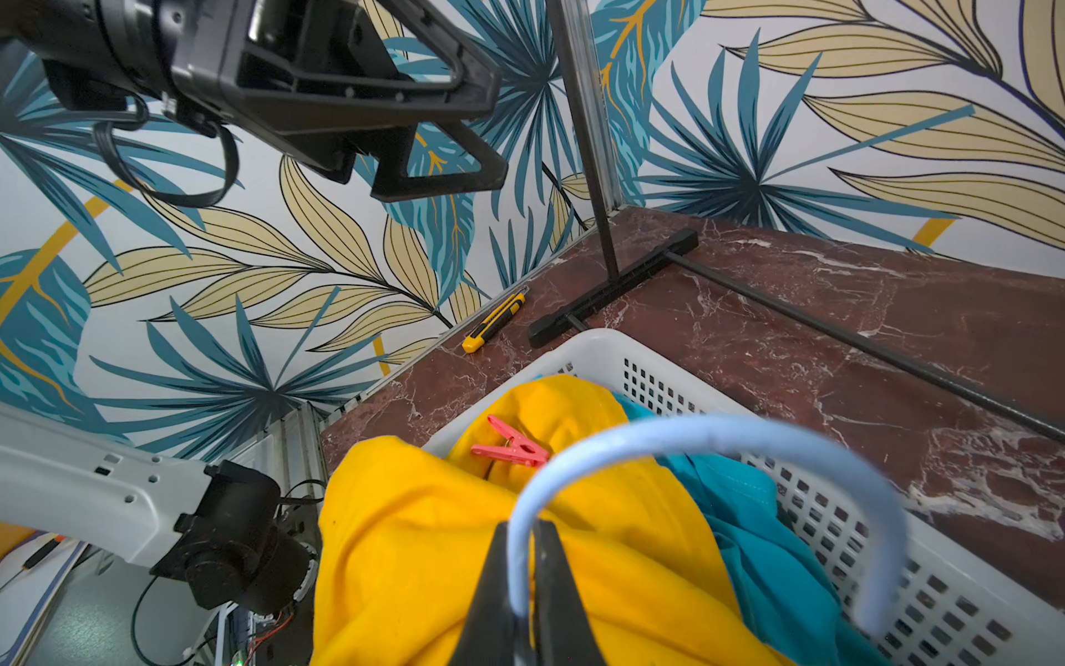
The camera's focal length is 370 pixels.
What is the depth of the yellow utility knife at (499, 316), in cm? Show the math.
Physical size ≈ 14.9 cm
Endpoints: (465, 351), (527, 290)
Size in the image = √((527 - 465)² + (351 - 290)²) = 87 px
Depth = focal length · physical size / size in the image = 370 · 14.9 / 87 = 63.4 cm
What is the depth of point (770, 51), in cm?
47.9
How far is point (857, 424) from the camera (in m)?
0.333
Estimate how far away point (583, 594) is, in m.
0.158
